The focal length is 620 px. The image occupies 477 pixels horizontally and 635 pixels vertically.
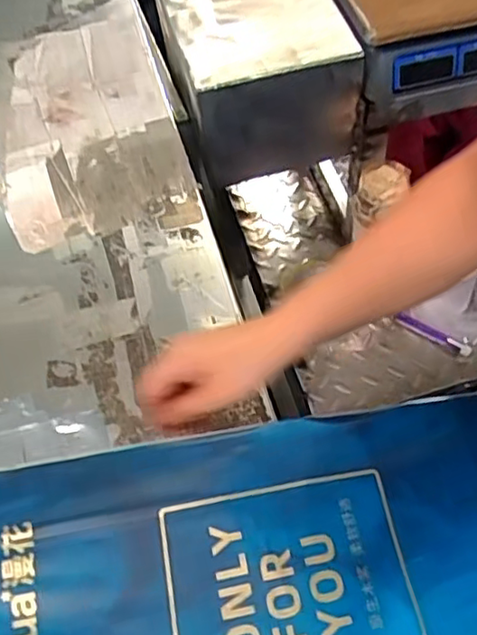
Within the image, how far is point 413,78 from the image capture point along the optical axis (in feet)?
2.496

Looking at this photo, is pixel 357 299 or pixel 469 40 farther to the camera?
pixel 469 40

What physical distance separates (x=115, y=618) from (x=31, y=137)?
1.910 feet

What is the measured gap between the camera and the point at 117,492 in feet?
1.333

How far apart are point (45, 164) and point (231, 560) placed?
1.746 feet

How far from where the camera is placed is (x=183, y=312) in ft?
2.042

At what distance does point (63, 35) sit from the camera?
2.874 ft

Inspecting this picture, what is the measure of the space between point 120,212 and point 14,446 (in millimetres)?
279

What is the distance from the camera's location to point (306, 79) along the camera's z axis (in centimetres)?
73.4

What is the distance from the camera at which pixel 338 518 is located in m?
0.392

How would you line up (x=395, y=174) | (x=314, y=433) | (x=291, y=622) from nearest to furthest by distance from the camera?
(x=291, y=622), (x=314, y=433), (x=395, y=174)

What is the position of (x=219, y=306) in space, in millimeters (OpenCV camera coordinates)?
(-16, -9, 622)

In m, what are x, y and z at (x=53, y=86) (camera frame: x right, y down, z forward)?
(-0.225, -0.283, 0.815)

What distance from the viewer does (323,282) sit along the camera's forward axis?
456 millimetres

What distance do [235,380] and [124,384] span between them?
168 millimetres

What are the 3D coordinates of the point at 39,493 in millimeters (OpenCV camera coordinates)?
(-130, 117, 409)

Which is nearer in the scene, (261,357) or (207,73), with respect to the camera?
(261,357)

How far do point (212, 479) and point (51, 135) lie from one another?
1.701 ft

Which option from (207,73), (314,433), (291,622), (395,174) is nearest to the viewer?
(291,622)

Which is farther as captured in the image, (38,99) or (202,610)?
(38,99)

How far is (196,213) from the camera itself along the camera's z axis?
697 millimetres

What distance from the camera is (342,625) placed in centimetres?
35.3

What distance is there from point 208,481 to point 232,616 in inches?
3.42
